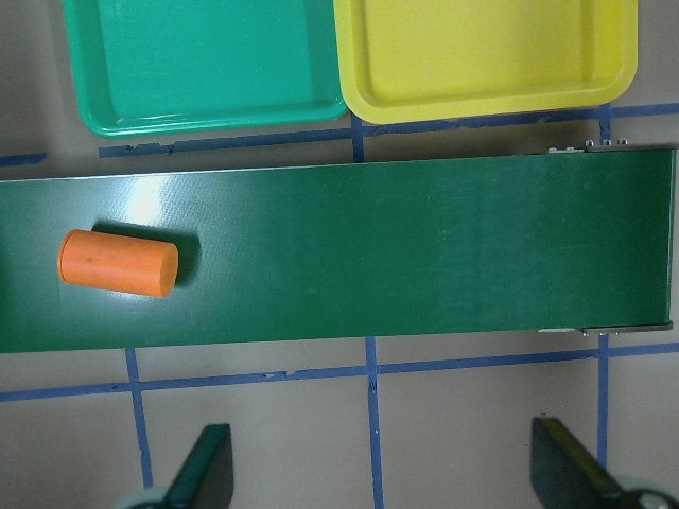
For a straight-on approach to the orange cylinder at pixel (98, 260), what lateral and vertical repositioning does the gripper need first? A rough figure will do. 8 in left and 1 in up
Estimate the camera's range to the orange cylinder at pixel (98, 260). A rough figure will do. About 16 in
